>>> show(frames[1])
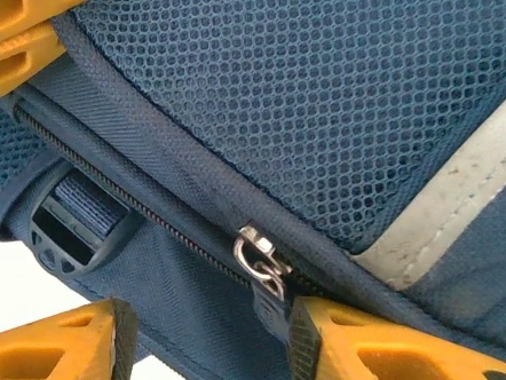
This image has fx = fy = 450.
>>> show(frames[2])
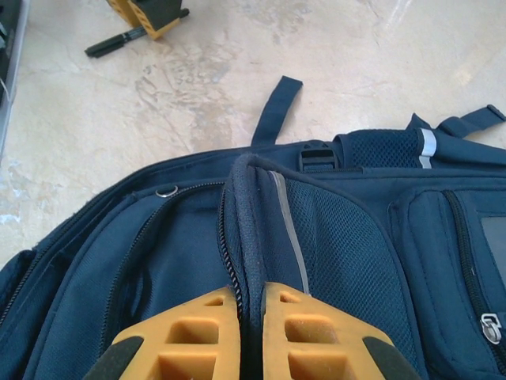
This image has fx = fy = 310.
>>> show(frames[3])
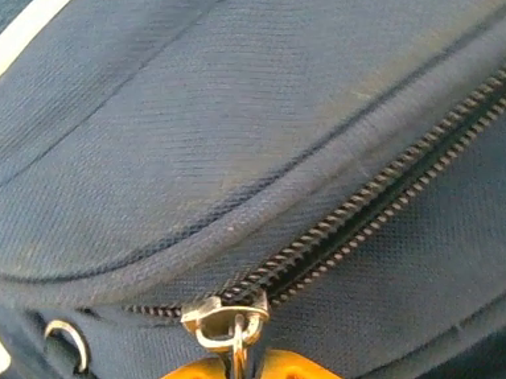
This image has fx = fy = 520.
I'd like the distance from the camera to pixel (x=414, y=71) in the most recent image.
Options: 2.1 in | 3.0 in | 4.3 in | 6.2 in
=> 3.0 in
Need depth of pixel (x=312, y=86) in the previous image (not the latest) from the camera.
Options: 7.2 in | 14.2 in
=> 14.2 in
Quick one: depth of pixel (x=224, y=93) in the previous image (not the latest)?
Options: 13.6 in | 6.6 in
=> 13.6 in
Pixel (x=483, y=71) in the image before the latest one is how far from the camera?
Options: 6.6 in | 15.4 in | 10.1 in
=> 15.4 in
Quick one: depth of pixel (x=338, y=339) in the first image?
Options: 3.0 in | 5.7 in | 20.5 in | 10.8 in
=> 3.0 in
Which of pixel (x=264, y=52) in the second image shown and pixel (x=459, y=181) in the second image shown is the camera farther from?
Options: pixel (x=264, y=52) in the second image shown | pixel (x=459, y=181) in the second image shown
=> pixel (x=264, y=52) in the second image shown
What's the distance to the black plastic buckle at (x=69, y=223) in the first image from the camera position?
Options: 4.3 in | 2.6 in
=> 4.3 in
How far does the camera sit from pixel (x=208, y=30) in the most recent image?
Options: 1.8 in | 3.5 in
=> 3.5 in
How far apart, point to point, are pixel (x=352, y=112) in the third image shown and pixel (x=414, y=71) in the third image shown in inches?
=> 0.4 in
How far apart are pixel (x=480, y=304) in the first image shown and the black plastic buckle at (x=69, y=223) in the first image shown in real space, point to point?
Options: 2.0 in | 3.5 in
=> 3.5 in
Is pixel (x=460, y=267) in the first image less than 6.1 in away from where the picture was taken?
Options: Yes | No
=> Yes
